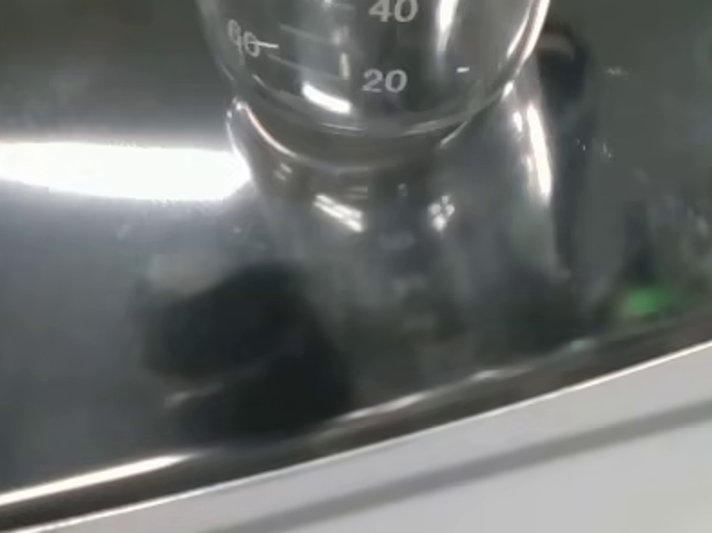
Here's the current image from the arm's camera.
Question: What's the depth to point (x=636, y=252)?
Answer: 0.146 meters.

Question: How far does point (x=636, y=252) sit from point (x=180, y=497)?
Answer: 0.066 meters.

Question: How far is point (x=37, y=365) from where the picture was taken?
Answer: 0.143 meters.

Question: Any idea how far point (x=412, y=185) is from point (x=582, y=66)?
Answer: 0.032 meters.

